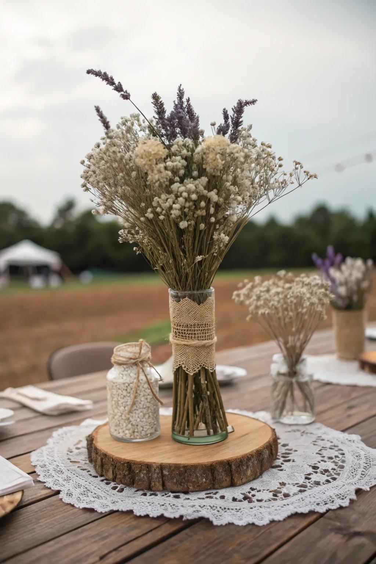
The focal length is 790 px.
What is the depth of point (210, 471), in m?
1.07
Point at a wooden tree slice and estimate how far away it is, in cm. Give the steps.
Location: (185, 457)
Edge pixels: (92, 462), (276, 452)
Apparent span = √((276 - 92)² + (462 - 452)²) = 184 px
True span ≈ 25.6 cm
Depth = focal length · true span / apparent span = 790 · 25.6 / 184 = 109.9 cm
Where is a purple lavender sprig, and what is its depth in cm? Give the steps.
Location: (122, 93)
Edge pixels: (94, 69), (166, 146)
Apparent span = √((166 - 94)² + (146 - 69)²) = 105 px
True span ≈ 14.0 cm
Depth = focal length · true span / apparent span = 790 · 14.0 / 105 = 105.3 cm
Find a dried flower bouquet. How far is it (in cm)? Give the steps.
Location: (186, 221)
Edge pixels: (177, 89), (206, 438)
Apparent span = √((206 - 177)² + (438 - 89)²) = 350 px
True span ≈ 48.3 cm
Depth = focal length · true span / apparent span = 790 · 48.3 / 350 = 109.0 cm
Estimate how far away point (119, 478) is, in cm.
108.9
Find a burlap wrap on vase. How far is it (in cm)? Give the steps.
Location: (192, 334)
Edge pixels: (188, 297), (195, 372)
Apparent span = √((195 - 188)² + (372 - 297)²) = 75 px
True span ≈ 10.7 cm
Depth = focal length · true span / apparent span = 790 · 10.7 / 75 = 112.7 cm
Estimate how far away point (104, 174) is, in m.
1.08
